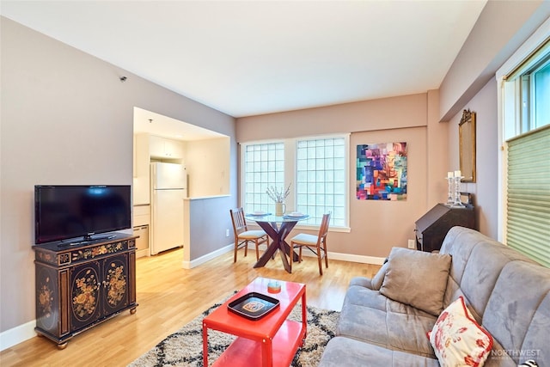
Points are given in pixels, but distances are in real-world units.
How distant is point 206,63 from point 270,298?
2.56 meters

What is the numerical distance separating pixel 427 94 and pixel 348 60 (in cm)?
174

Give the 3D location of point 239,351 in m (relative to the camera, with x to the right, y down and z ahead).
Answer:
(-0.25, 1.16, 1.68)

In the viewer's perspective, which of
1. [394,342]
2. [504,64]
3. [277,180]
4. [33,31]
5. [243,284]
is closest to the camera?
[394,342]

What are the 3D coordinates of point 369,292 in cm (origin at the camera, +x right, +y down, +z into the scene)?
(78, 90, 200)

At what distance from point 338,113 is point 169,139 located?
3.42m

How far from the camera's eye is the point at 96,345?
2.02 m

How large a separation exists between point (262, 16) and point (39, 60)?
206cm

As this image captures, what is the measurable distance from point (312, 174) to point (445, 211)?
2.36m

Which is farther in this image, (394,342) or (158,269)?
(158,269)

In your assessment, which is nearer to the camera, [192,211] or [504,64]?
[504,64]

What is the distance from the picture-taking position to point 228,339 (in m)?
2.02

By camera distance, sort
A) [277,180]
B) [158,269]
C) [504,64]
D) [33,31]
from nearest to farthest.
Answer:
[504,64], [33,31], [158,269], [277,180]

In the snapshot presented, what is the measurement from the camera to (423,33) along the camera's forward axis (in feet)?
7.40

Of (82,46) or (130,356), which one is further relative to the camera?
(82,46)

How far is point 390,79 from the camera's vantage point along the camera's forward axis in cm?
326

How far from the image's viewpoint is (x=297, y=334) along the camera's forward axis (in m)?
1.90

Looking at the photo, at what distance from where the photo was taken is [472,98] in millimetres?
2527

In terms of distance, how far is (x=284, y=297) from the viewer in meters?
1.87

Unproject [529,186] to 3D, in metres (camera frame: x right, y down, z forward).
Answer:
(1.68, 0.02, 1.60)

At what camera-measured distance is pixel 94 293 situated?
7.29 ft

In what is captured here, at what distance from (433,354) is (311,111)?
392cm

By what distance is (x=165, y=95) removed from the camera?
11.3 feet
